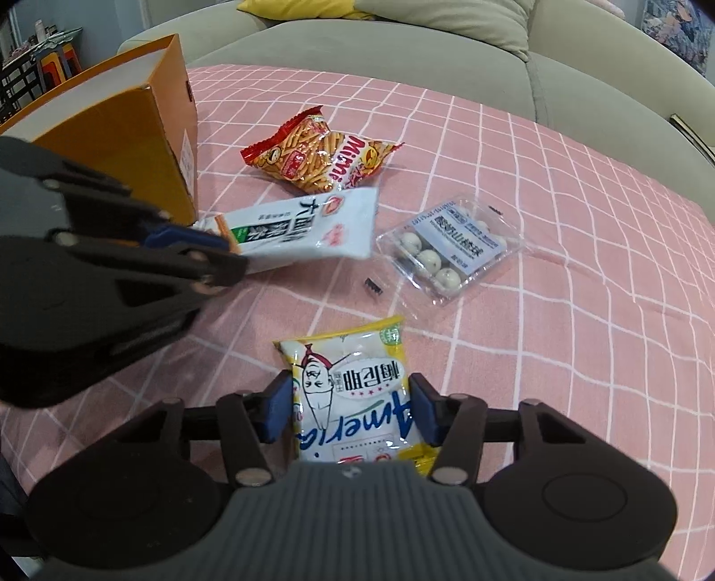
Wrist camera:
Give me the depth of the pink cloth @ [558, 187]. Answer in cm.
26.7

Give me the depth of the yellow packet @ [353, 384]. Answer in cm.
13.5

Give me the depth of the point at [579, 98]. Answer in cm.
46.0

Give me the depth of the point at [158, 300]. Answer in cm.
8.7

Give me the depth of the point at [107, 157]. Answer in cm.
15.2

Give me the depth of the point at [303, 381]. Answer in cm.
13.6

